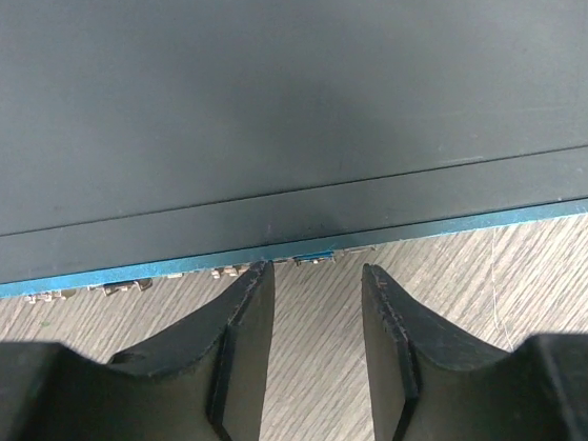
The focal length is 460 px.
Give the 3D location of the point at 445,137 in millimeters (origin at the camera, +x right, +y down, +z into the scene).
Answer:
(46, -25, 134)

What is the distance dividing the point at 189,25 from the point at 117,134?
0.133 feet

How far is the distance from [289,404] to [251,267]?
8.5 centimetres

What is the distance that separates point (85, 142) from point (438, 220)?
0.372 feet

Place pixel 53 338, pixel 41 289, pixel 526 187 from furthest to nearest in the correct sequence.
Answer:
pixel 53 338 > pixel 41 289 > pixel 526 187

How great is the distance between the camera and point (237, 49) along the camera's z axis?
13.9 cm

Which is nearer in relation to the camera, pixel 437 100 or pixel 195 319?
pixel 195 319

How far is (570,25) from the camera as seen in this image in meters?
0.127

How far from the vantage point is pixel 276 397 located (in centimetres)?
19.3

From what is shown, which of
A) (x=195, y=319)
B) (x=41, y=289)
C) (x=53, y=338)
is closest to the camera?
(x=195, y=319)

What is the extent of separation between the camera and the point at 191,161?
0.473 feet

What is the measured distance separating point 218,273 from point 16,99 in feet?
0.287

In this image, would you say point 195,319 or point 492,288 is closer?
point 195,319

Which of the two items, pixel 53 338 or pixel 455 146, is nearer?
pixel 455 146

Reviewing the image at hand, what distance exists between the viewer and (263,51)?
0.138 m

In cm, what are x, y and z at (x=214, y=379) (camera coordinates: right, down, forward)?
(-1.2, 2.4, 6.9)

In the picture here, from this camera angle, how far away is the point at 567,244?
17.3 centimetres

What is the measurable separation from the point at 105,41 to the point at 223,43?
0.122 feet

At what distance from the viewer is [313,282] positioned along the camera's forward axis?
0.610 ft

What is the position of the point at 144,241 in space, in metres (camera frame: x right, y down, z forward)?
(-0.047, 0.007, 0.148)

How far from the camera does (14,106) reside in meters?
0.149

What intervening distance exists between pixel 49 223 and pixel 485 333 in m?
0.165

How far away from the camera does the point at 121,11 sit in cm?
14.2
